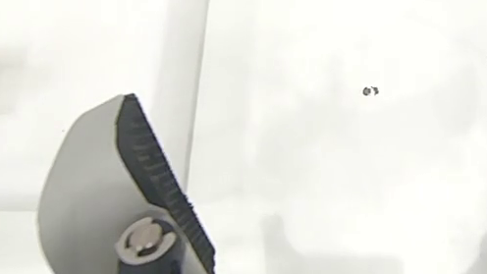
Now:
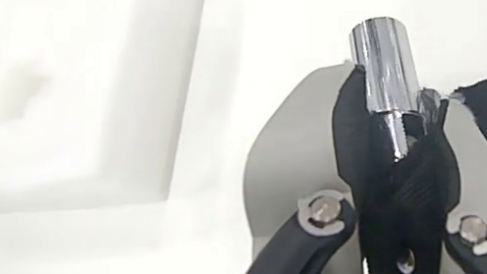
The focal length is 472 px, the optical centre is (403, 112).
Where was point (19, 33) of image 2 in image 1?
out of view
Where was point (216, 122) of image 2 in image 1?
[233, 131]
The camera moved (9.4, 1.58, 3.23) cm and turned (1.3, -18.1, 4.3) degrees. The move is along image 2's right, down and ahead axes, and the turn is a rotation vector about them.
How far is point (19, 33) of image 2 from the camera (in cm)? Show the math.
In image 1: out of view, so can't triangulate
Depth ≈ 29.7 cm
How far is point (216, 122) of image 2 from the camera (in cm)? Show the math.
In image 1: (233, 131)
Lens distortion: small
With the camera's turn undone = (233, 131) rotated by (-1.3, 18.1, -4.3) degrees = (391, 147)
Parallax in x = 391 - 216 = 175 px
Pixels from centre = 391 - 403 = -12 px
Depth = (focal length × move right - pixels from centre × move ahead) / parallax = (472 × 9.4 - (-12) × 3.23) / 175 = (4436.8 - (-38.76)) / 175 = 4475.56 / 175 = 25.6 cm
